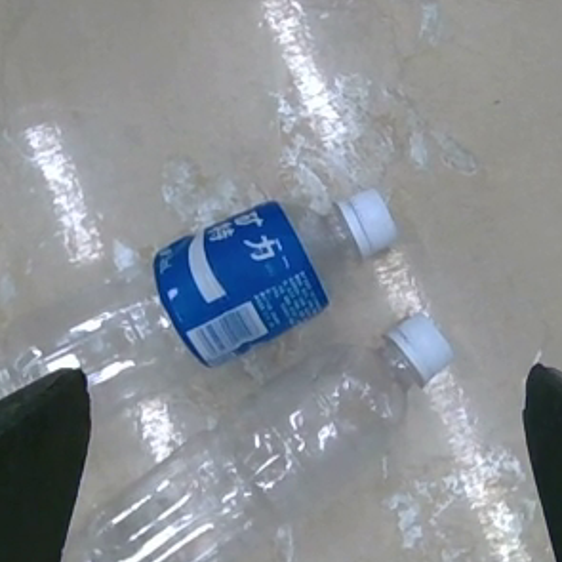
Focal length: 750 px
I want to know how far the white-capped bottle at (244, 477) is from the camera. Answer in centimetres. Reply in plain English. 35.8 centimetres or so.
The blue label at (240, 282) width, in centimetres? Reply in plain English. Around 6.8 centimetres, I'd say.
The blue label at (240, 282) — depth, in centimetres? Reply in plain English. I'd say 34.5 centimetres.
